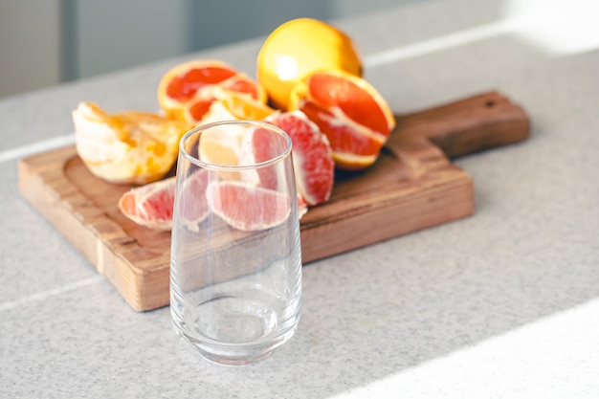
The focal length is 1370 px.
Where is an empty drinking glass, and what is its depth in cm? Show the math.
Position in the image: (235, 241)
Opposite edges: (235, 121), (235, 364)
Span in pixels = 364 − 121 = 243 px
True span ≈ 15.0 cm
Depth = focal length × true span ÷ span in pixels = 1370 × 15.0 ÷ 243 = 84.6 cm
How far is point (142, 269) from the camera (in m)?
0.92
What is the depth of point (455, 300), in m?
0.94
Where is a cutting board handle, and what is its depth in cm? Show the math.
Position in the image: (460, 127)
Opposite edges: (388, 141), (527, 116)
Span in pixels = √((527 − 388)² + (141 − 116)²) = 141 px
True span ≈ 11.7 cm
Depth = focal length × true span ÷ span in pixels = 1370 × 11.7 ÷ 141 = 113.7 cm
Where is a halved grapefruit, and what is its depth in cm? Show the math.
Position in the image: (345, 115)
Opposite edges: (308, 74), (379, 152)
Span in pixels = √((379 − 308)² + (152 − 74)²) = 105 px
True span ≈ 8.1 cm
Depth = focal length × true span ÷ span in pixels = 1370 × 8.1 ÷ 105 = 105.7 cm
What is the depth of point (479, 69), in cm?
128.9
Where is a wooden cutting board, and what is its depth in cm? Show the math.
Position in the image: (325, 226)
Opposite edges: (57, 230), (528, 134)
Span in pixels = √((528 − 57)² + (230 − 134)²) = 481 px
True span ≈ 35.9 cm
Depth = focal length × true span ÷ span in pixels = 1370 × 35.9 ÷ 481 = 102.3 cm
